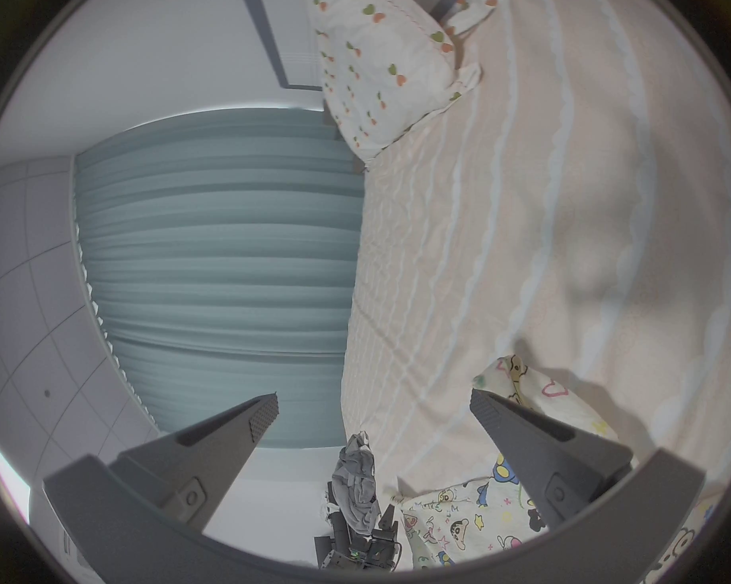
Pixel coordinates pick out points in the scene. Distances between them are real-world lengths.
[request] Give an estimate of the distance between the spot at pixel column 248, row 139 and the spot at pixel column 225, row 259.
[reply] About 30.3 in
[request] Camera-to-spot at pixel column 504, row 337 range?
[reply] About 7.2 in
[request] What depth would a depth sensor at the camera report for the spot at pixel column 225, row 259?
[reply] About 46.8 in
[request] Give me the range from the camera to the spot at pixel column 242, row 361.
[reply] About 59.0 in
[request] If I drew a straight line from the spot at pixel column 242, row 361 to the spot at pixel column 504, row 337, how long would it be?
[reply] About 72.2 in
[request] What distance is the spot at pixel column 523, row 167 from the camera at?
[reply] About 6.0 in
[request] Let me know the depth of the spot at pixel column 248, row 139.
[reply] About 37.7 in
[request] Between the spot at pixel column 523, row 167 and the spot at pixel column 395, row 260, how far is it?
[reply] About 14.1 in
